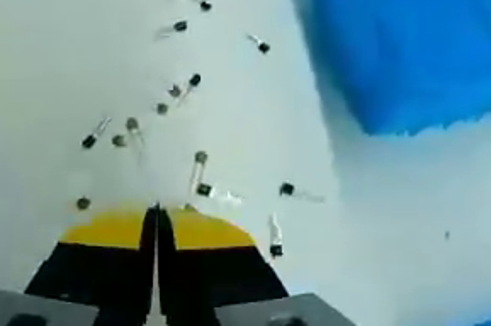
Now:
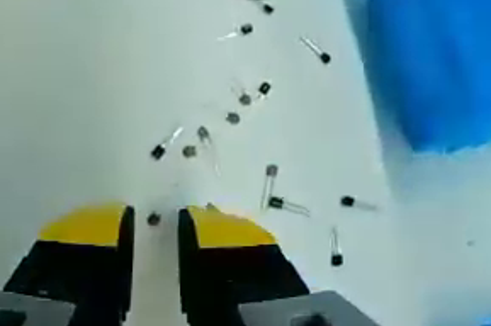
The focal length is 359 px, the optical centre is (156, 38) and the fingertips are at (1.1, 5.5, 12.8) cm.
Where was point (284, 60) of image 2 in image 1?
[218, 52]
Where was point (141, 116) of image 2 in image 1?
[76, 112]
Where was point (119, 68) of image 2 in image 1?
[61, 69]
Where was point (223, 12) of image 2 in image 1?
[159, 12]
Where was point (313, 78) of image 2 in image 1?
[250, 68]
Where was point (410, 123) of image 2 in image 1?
[361, 106]
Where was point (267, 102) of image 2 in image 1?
[198, 93]
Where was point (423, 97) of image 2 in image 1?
[375, 79]
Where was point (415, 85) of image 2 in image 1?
[364, 67]
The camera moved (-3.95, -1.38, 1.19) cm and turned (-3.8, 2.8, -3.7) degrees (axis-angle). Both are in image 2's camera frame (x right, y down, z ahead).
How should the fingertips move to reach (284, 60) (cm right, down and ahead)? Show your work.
Same point in image 1: (218, 52)
Lens distortion: small
With the camera's turn undone = (218, 52) rotated by (3.8, -2.8, 3.7) degrees = (200, 32)
Parallax in x = 200 - 284 = -84 px
Pixels from centre = 200 - 156 = 44 px
Depth = (focal length * move right - pixels from centre * move ahead) / parallax = (359 * (-3.95) - 44 * 1.19) / (-84) = (-1418.05 - 52.36) / (-84) = -1470.41 / (-84) = 17.5 cm
Right of the camera ≈ 6.5 cm
Down from the camera ≈ 1.1 cm
Offset = (right, down, depth) - fingertips = (6.5, 1.1, 17.5) - (1.1, 5.5, 12.8) = (5.4, -4.4, 4.7) cm
Between the fingers? no
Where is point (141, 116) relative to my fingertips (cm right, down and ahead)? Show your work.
Same point in image 1: (76, 112)
Lens distortion: small
With the camera's turn undone = (76, 112) rotated by (3.8, -2.8, 3.7) degrees = (54, 82)
Parallax in x = 54 - 141 = -87 px
Pixels from centre = 54 - 156 = -102 px
Depth = (focal length * move right - pixels from centre * move ahead) / parallax = (359 * (-3.95) - (-102) * 1.19) / (-87) = (-1418.05 - (-121.38)) / (-87) = -1296.67 / (-87) = 14.9 cm
Right of the camera = (x - centre x) * depth / focal length = (141 - 156) * 14.9 / 359 = -0.6 cm
Down from the camera = (y - centre y) * depth / focal length = (116 - 38) * 14.9 / 359 = 3.2 cm
Offset = (right, down, depth) - fingertips = (-0.6, 3.2, 14.9) - (1.1, 5.5, 12.8) = (-1.7, -2.3, 2.1) cm
Between the fingers? no
